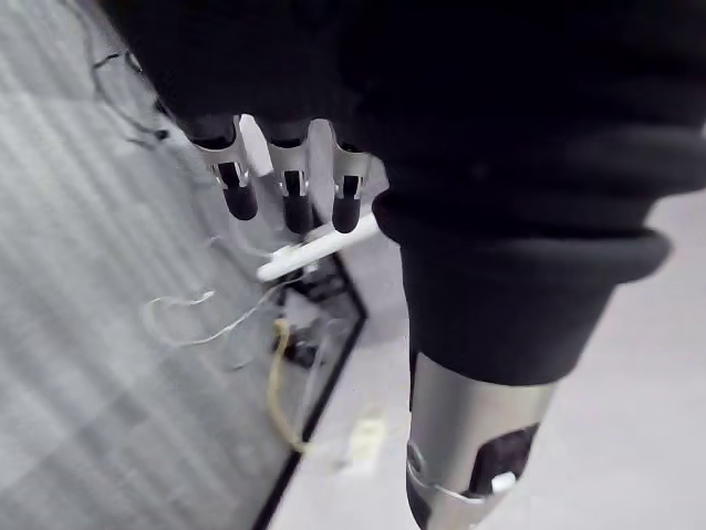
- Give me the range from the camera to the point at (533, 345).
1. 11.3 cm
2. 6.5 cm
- 2
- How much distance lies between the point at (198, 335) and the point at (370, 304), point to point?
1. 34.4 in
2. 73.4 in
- 1
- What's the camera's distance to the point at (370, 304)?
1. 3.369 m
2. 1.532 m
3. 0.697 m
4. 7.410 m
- 2
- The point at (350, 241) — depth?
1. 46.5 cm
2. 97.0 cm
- 2
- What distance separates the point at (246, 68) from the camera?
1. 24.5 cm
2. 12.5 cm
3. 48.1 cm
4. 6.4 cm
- 4
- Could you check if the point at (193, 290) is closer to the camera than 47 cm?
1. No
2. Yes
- 1
